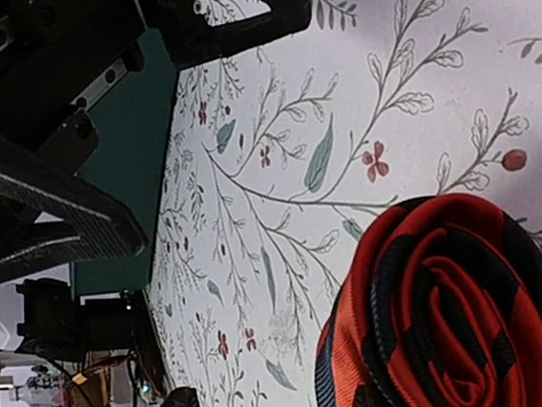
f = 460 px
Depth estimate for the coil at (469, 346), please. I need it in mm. About 83 millimetres.
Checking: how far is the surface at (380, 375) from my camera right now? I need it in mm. About 77 millimetres.
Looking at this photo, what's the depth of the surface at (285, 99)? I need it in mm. About 216 millimetres.
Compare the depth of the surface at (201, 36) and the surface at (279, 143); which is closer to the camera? The surface at (201, 36).
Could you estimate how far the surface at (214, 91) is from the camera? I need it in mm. About 303 millimetres.
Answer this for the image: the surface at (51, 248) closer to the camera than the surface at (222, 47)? Yep.
